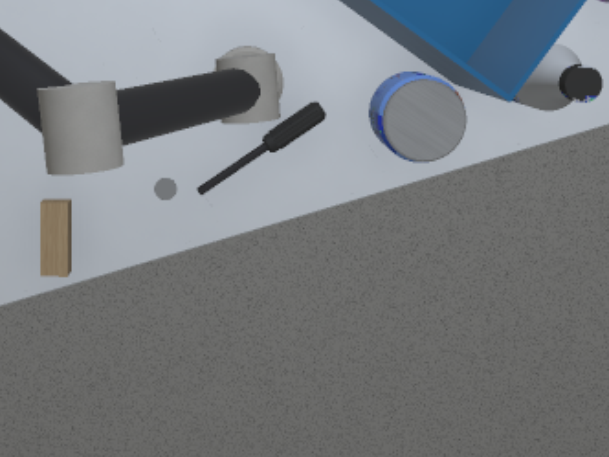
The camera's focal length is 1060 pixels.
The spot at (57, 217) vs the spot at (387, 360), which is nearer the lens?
The spot at (57, 217)
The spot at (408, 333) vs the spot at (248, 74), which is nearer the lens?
The spot at (248, 74)
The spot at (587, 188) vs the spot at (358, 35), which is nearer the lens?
The spot at (358, 35)
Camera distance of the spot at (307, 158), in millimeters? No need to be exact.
1081 mm
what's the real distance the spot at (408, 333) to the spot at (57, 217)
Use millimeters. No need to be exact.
875 mm
